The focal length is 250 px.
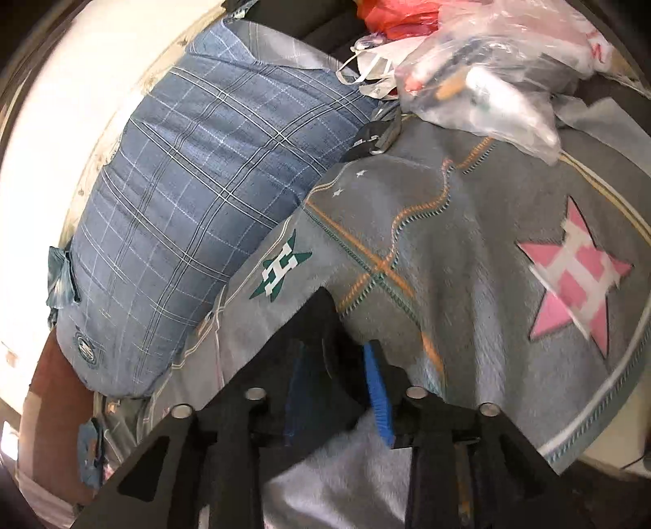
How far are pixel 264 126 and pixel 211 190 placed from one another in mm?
154

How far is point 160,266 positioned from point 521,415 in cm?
60.4

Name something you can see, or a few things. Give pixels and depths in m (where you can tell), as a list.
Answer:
- pink star (578,273)
- green star (281,265): 0.312 m

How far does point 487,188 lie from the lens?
0.156 metres

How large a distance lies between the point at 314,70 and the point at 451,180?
382mm

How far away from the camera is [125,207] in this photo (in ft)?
1.297

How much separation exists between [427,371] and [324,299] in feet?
0.350

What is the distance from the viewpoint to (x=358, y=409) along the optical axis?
0.149 m

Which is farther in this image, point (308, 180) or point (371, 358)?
point (308, 180)

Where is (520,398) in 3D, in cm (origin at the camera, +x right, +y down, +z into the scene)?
(10.2, 6.4, 9.5)

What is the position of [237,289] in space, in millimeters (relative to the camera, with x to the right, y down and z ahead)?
(-152, 15, 389)

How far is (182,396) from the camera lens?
0.351 m

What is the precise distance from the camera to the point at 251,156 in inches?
15.72

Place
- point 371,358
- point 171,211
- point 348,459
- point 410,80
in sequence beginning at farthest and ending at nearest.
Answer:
1. point 171,211
2. point 410,80
3. point 348,459
4. point 371,358

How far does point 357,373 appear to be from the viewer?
162 mm

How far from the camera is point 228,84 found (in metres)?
0.340

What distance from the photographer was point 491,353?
116 mm

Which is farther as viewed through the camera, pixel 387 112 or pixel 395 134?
pixel 387 112
